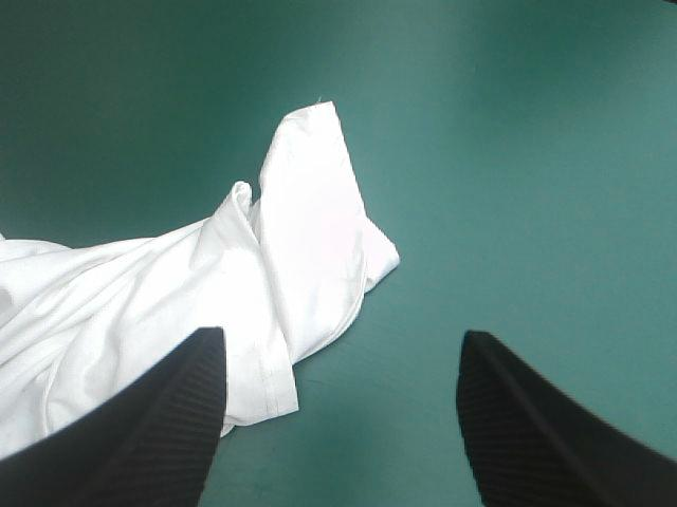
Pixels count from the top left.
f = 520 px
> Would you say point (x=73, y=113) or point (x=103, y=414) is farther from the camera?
point (x=73, y=113)
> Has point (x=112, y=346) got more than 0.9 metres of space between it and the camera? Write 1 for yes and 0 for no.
0
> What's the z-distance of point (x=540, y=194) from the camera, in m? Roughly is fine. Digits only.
0.43
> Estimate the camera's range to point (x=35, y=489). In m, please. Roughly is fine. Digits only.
0.06
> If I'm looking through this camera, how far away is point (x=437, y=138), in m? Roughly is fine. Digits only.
0.44
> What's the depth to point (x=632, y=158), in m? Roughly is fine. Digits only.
0.44
